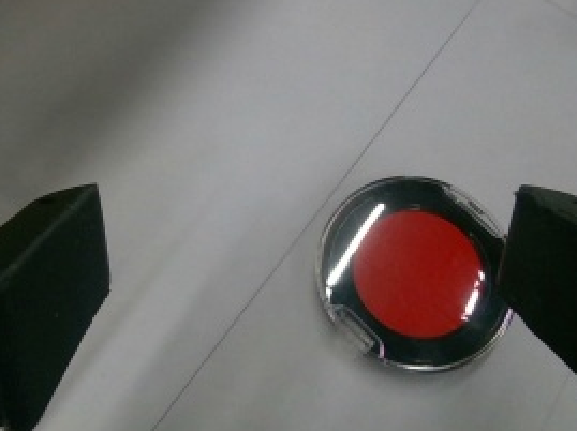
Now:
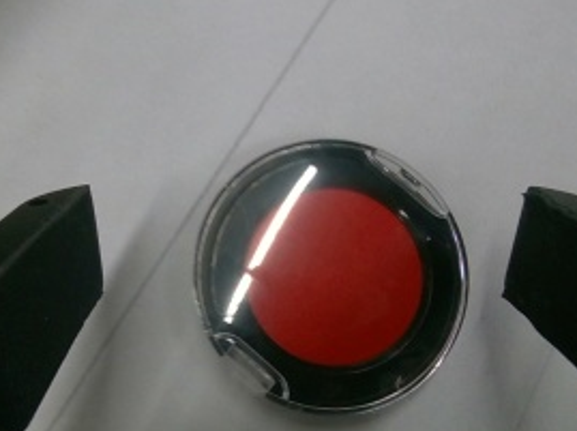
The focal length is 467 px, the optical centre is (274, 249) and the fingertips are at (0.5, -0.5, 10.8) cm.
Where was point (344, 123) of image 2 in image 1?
[426, 167]
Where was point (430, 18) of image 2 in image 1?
[490, 97]
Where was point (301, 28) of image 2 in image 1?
[395, 98]
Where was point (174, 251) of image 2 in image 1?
[299, 247]
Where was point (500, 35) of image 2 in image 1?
[542, 113]
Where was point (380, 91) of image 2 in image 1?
[453, 146]
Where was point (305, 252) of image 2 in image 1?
[396, 255]
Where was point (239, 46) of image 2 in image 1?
[349, 107]
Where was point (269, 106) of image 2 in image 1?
[369, 151]
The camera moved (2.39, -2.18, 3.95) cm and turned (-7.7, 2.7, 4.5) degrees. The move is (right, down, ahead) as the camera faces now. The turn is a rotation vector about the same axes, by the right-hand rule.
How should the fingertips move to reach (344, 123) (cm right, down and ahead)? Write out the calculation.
Match in image 1: (426, 167)
Lens distortion: small
With the camera's turn undone = (426, 167) rotated by (7.7, -2.7, -4.5) degrees = (397, 91)
Disparity in x = 397 - 344 = 53 px
Pixels from centre = 397 - 274 = 123 px
Depth = (focal length × move right - pixels from centre × move ahead) / disparity = (467 × 2.39 - 123 × 3.95) / 53 = (1116.13 - 485.85) / 53 = 630.28 / 53 = 11.9 cm
Right of the camera = (x - centre x) × depth / focal length = (344 - 274) × 11.9 / 467 = 1.8 cm
Down from the camera = (y - centre y) × depth / focal length = (123 - 249) × 11.9 / 467 = -3.2 cm
From the fingertips = (right, down, depth) - fingertips = (1.8, -3.2, 11.9) - (0.5, -0.5, 10.8) = (1.3, -2.7, 1.1) cm
Between the fingers? no
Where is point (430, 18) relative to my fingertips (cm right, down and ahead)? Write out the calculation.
Match in image 1: (490, 97)
Lens distortion: small
With the camera's turn undone = (490, 97) rotated by (7.7, -2.7, -4.5) degrees = (460, 11)
Disparity in x = 460 - 430 = 30 px
Pixels from centre = 460 - 274 = 186 px
Depth = (focal length × move right - pixels from centre × move ahead) / disparity = (467 × 2.39 - 186 × 3.95) / 30 = (1116.13 - 734.7) / 30 = 381.43 / 30 = 12.7 cm
Right of the camera = (x - centre x) × depth / focal length = (430 - 274) × 12.7 / 467 = 4.2 cm
Down from the camera = (y - centre y) × depth / focal length = (18 - 249) × 12.7 / 467 = -6.3 cm
From the fingertips = (right, down, depth) - fingertips = (4.2, -6.3, 12.7) - (0.5, -0.5, 10.8) = (3.7, -5.8, 1.9) cm
Between the fingers? no
